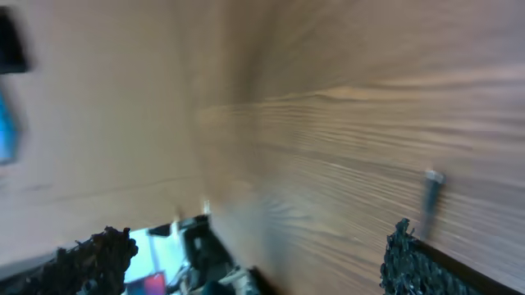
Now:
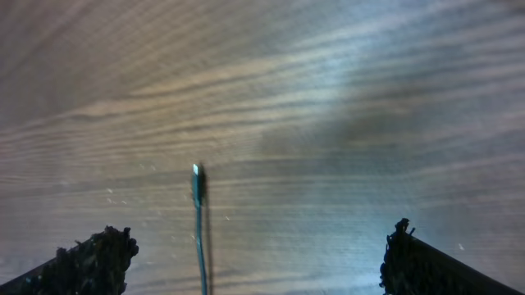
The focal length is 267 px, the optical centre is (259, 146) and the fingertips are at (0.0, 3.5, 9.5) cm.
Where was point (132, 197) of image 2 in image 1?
[356, 178]
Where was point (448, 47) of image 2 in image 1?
out of view
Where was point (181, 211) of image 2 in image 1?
[402, 207]
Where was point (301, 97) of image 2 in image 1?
out of view
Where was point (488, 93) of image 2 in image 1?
out of view
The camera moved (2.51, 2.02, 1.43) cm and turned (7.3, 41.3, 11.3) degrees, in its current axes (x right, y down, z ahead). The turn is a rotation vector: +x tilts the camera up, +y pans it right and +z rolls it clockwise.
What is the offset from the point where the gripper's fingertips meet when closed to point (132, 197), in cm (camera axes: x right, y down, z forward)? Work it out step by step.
In image 1: (356, 178)
Lens distortion: small
With the camera's turn undone = (356, 178) rotated by (-7.3, -41.3, -11.3) degrees = (164, 214)
Parallax in x = 164 − 132 = 32 px
Pixels from centre = 164 − 259 = -95 px
Depth = (focal length × move right − pixels from centre × move ahead) ÷ parallax = (267 × 2.51 − (-95) × 1.43) ÷ 32 = (670.17 − (-135.85)) ÷ 32 = 806.02 ÷ 32 = 25.2 cm
Right of the camera = (x − centre x) × depth ÷ focal length = (132 − 259) × 25.2 ÷ 267 = -12.0 cm
Down from the camera = (y − centre y) × depth ÷ focal length = (197 − 146) × 25.2 ÷ 267 = 4.8 cm
Offset = (right, down, depth) − fingertips = (-12.0, 4.8, 25.2) − (0.0, 3.5, 9.5) = (-12.0, 1.3, 15.7) cm
Between the fingers? no
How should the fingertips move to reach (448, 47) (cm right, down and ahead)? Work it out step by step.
In image 1: out of view, so can't triangulate
Depth ≈ 14.6 cm
Right of the camera = (x − centre x) × depth ÷ focal length = (448 − 259) × 14.6 ÷ 267 = 10.3 cm
Down from the camera = (y − centre y) × depth ÷ focal length = (47 − 146) × 14.6 ÷ 267 = -5.4 cm
Offset = (right, down, depth) − fingertips = (10.3, -5.4, 14.6) − (0.0, 3.5, 9.5) = (10.3, -8.9, 5.1) cm
Between the fingers? no
